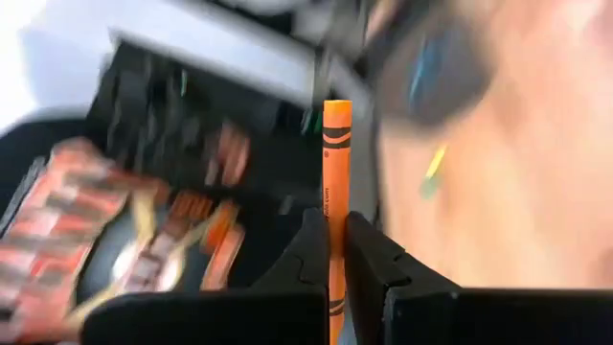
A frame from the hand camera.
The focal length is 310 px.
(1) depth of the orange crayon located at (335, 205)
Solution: ~9.6 centimetres
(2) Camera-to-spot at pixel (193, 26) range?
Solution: ~58.1 centimetres
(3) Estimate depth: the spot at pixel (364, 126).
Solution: ~61.9 centimetres
